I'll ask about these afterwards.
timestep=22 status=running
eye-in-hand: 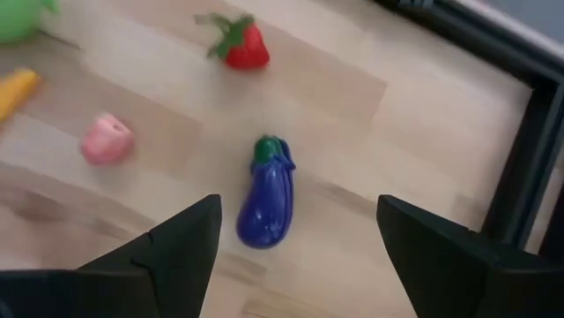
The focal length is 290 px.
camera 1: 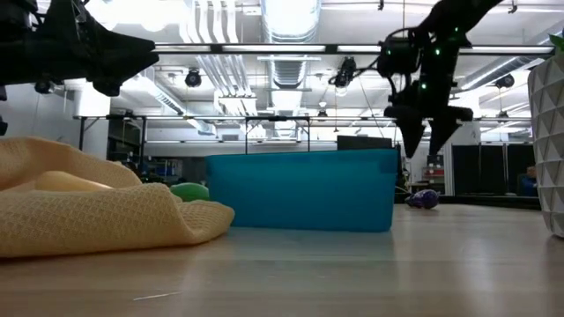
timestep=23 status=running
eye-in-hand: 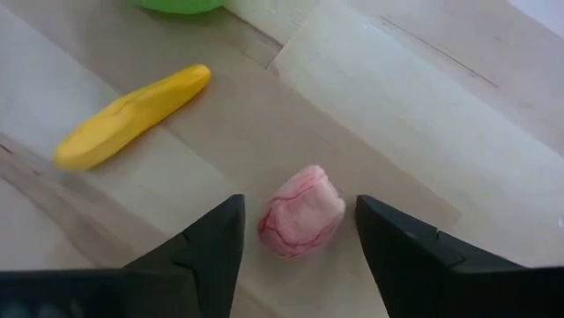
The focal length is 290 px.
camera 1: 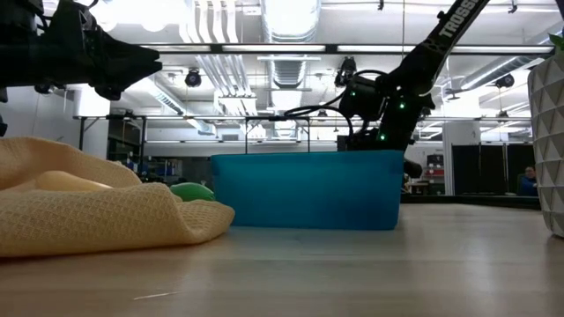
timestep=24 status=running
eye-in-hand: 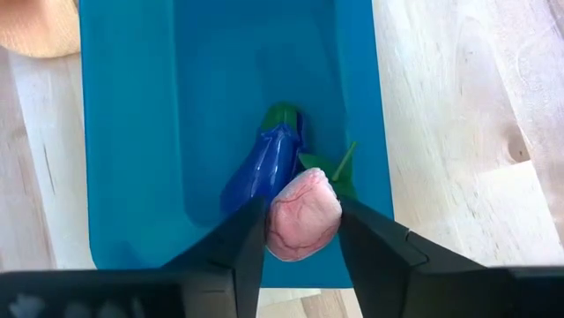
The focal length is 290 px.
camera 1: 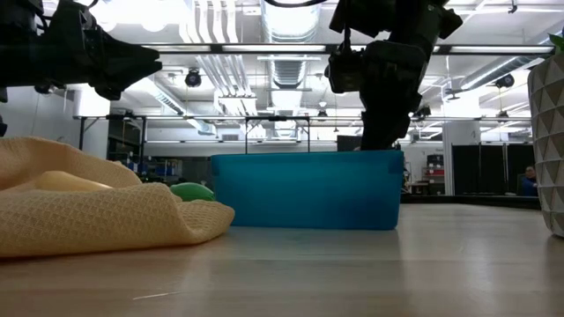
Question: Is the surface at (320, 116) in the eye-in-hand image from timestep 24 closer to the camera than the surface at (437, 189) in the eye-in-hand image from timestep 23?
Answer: no

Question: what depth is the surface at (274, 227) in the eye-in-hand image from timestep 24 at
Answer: approx. 95mm

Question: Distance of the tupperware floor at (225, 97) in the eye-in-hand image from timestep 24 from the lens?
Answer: approx. 182mm

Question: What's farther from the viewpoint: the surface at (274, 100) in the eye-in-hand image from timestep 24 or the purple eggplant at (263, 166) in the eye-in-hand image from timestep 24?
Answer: the surface at (274, 100) in the eye-in-hand image from timestep 24

